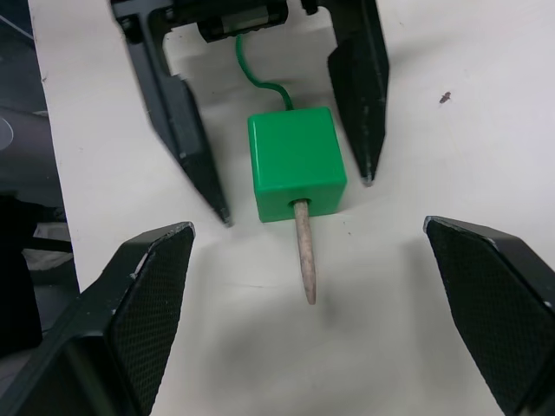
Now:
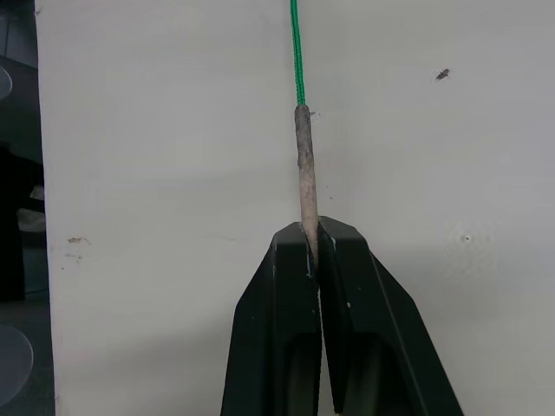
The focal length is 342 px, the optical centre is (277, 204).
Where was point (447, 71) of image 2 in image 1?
[448, 94]
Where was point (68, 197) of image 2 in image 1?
[99, 264]
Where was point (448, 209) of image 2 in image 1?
hidden
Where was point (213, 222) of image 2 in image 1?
[245, 274]
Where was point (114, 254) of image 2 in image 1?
hidden
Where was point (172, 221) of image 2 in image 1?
[204, 277]
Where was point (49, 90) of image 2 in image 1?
[65, 157]
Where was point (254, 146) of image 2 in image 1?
hidden
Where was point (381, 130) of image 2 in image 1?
[395, 162]
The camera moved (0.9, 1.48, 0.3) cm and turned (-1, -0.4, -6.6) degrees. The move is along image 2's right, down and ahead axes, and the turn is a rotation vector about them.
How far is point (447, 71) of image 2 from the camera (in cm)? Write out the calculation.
Same point in image 1: (448, 94)
Lens distortion: small
Without the rotation = (448, 94) rotated by (1, 0.4, 6.6) degrees = (464, 108)
Shift in y = 108 - 71 = 37 px
Pixels from centre = 108 - 204 = -96 px
Depth = (focal length · move down - pixels from centre · move ahead) / shift = (342 · 1.48 - (-96) · 0.3) / 37 = (506.16 - (-28.8)) / 37 = 534.96 / 37 = 14.5 cm
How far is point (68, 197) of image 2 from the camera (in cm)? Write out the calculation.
Same point in image 1: (99, 264)
Lens distortion: small
Without the rotation = (99, 264) rotated by (1, 0.4, 6.6) degrees = (97, 237)
Shift in y = 237 - 197 = 40 px
Pixels from centre = 237 - 204 = 33 px
Depth = (focal length · move down - pixels from centre · move ahead) / shift = (342 · 1.48 - 33 · 0.3) / 40 = (506.16 - 9.9) / 40 = 496.26 / 40 = 12.4 cm
